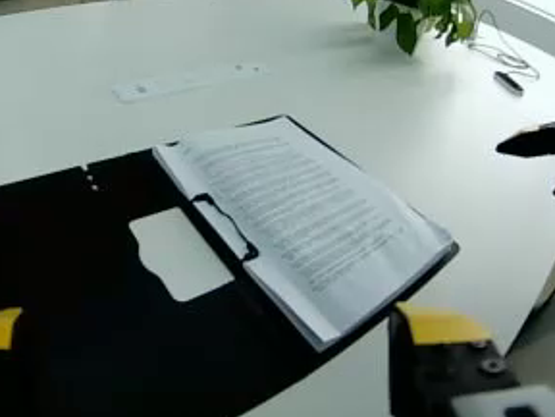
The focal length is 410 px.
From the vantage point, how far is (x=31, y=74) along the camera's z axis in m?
0.574

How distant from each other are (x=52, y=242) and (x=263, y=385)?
0.229 meters

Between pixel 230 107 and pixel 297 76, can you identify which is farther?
pixel 297 76

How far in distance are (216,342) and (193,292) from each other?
5.2 cm

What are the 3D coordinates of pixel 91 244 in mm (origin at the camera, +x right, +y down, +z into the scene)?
(-170, 38, 351)

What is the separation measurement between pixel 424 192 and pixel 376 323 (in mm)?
230

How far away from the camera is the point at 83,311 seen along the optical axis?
0.298 m

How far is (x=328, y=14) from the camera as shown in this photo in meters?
1.192

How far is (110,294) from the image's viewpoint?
0.317 m

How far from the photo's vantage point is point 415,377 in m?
0.082

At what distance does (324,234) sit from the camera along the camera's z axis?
1.325 ft

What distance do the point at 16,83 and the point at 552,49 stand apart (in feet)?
8.351

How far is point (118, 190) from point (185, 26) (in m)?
0.618

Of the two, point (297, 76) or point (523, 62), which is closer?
point (297, 76)

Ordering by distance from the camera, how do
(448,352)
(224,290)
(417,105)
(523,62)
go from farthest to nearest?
1. (523,62)
2. (417,105)
3. (224,290)
4. (448,352)

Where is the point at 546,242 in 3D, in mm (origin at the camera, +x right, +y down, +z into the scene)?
(372, 65, 472)

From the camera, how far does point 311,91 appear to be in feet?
2.248

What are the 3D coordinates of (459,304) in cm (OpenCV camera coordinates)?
(18.6, 10.3, 37.9)

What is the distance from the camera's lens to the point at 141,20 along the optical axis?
2.841 ft

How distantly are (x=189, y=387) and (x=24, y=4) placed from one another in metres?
4.467

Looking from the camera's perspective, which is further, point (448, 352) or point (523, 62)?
point (523, 62)

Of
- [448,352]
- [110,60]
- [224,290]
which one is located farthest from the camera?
[110,60]

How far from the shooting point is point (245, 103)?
2.007 ft
